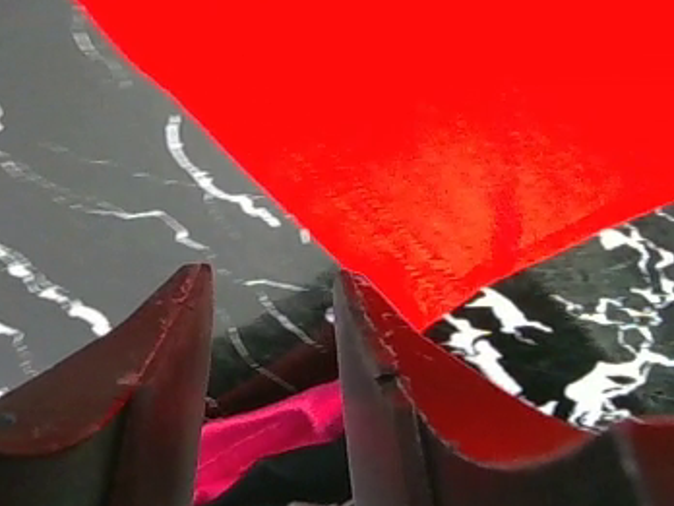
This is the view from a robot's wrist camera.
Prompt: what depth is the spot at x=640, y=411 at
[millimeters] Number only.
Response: 226

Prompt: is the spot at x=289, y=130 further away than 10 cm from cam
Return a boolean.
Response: True

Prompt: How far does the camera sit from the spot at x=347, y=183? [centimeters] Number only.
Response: 18.6

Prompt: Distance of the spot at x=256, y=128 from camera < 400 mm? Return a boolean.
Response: True

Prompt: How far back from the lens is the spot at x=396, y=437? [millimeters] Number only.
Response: 97

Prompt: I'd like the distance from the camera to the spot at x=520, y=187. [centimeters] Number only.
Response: 17.8

